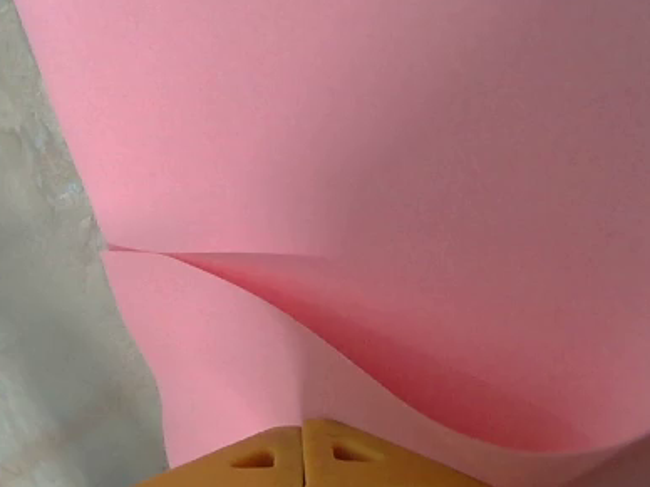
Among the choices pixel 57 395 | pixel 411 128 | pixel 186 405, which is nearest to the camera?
pixel 411 128

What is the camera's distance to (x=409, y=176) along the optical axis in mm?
63

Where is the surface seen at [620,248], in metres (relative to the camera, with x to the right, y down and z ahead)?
(0.023, 0.000, 0.052)

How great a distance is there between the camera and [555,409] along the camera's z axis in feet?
0.206

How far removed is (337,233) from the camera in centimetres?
7.3

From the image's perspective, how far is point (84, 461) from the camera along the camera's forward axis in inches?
7.71

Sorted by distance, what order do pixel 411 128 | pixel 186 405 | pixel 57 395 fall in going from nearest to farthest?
pixel 411 128 < pixel 186 405 < pixel 57 395

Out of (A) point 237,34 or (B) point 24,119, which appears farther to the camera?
(B) point 24,119

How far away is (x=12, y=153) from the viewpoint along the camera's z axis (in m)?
0.131

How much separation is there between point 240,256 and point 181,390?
0.041m

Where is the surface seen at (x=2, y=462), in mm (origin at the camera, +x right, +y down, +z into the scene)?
(-154, 105, 313)

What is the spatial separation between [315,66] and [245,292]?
0.118ft

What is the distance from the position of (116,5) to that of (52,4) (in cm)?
1.7

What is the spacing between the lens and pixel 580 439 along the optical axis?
62 mm

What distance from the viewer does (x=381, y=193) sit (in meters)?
0.066

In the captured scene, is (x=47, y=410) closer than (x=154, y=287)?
No

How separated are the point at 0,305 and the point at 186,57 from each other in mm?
141

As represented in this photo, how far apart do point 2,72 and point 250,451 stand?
84 millimetres

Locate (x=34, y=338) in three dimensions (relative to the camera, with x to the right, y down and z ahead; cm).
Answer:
(-7.9, 2.6, 17.8)

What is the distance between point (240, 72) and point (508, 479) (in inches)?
2.05

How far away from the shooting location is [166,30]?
0.077 metres

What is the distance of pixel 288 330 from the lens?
85 mm
